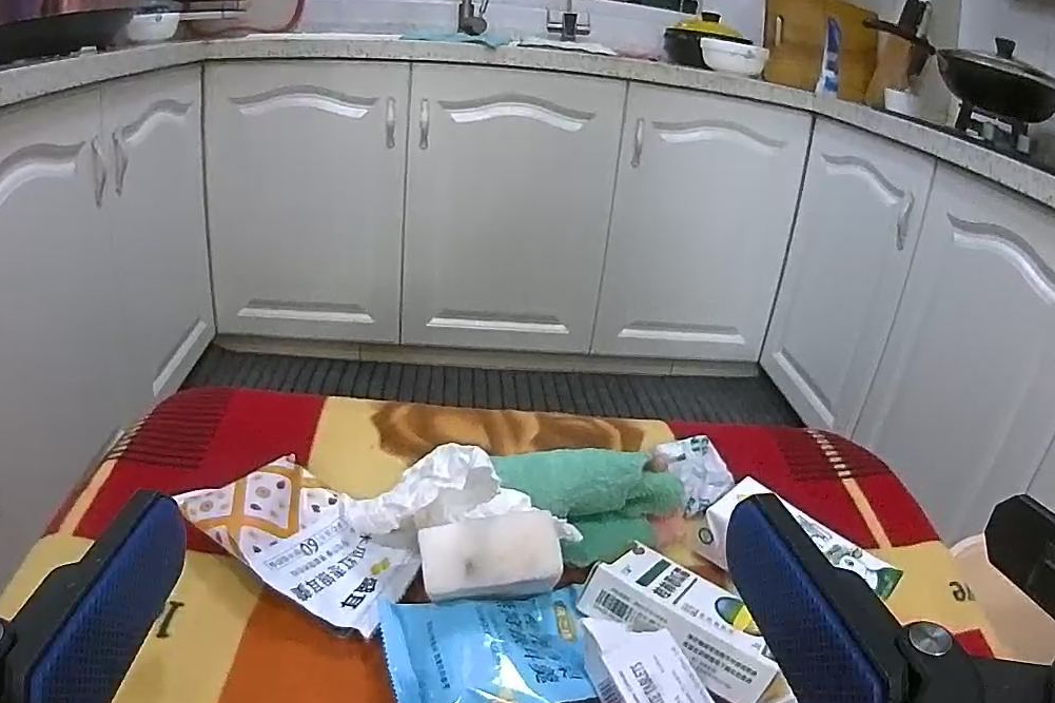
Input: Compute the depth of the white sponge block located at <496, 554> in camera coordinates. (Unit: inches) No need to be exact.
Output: Roughly 10 in from the viewpoint.
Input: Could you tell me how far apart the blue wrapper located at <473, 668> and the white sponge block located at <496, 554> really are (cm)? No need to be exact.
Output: I'd say 5 cm.
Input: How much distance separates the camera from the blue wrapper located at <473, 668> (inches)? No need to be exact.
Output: I'd estimate 9 in.
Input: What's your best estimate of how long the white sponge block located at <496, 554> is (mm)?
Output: Around 56 mm, longest side.
